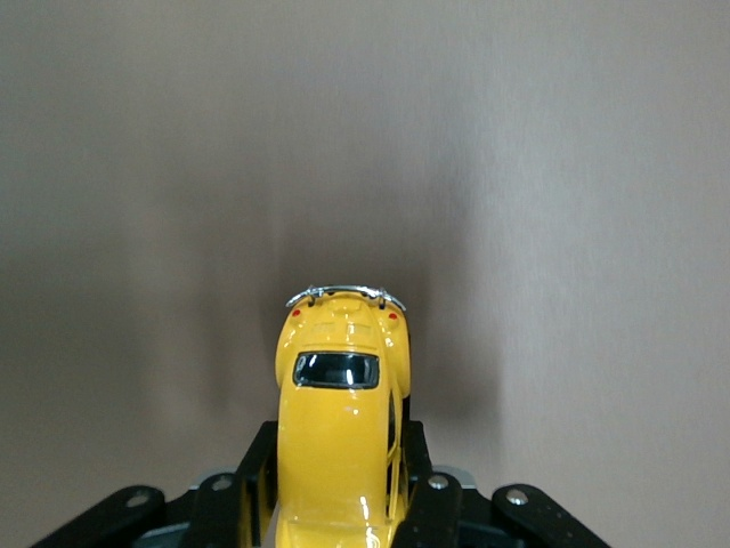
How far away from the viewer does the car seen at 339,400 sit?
Close to 0.129 m.

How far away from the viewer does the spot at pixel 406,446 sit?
Close to 0.140 m.

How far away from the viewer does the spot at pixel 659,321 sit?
Close to 0.160 m.

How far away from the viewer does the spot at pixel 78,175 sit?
Close to 0.175 m.

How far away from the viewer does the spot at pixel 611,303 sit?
Close to 0.161 m.

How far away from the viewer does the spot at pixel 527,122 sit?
Close to 0.157 m.

